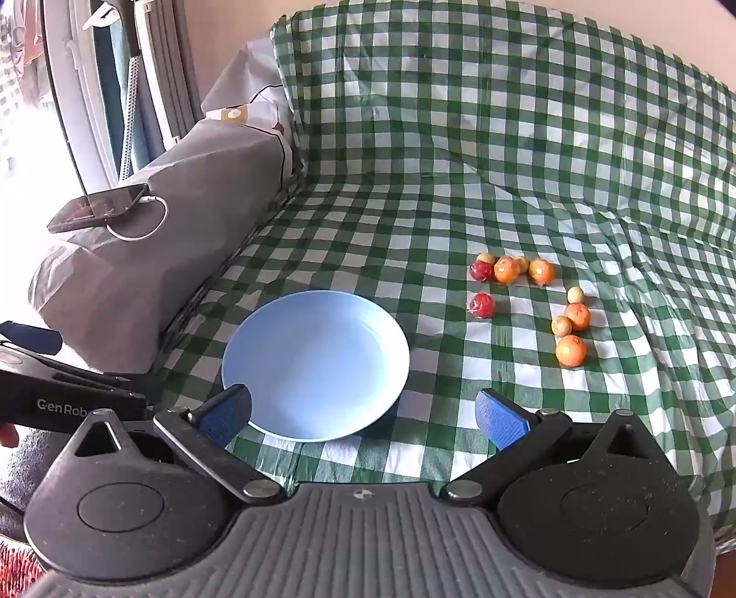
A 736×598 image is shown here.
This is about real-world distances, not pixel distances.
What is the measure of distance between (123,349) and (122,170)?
0.597 meters

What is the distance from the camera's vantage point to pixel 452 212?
583mm

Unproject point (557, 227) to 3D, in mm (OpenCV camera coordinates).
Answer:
(351, -148, 545)

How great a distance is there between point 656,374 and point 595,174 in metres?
0.456

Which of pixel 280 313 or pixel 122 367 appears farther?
pixel 280 313

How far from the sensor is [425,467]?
284 millimetres

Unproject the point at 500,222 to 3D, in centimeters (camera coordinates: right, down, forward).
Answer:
(24.1, -15.2, 56.4)

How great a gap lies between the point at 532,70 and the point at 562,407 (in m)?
0.612

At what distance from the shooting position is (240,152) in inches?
19.19

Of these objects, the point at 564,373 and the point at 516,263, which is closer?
the point at 564,373

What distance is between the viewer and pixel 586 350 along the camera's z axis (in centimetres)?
36.3

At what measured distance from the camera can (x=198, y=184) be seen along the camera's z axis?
0.422 meters

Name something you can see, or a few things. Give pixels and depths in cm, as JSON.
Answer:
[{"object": "backrest", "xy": [506, 115], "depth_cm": 56.4}, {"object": "phone", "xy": [99, 207], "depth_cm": 32.8}, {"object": "grey-covered cushion", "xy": [161, 258], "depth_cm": 35.4}, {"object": "empty light-blue plate", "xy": [318, 364], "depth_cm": 36.6}]

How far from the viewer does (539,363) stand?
357 millimetres

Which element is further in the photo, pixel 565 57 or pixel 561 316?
pixel 565 57

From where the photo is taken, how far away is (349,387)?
34.4 centimetres

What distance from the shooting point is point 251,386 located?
13.28 inches

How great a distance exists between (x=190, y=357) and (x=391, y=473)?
0.860 ft
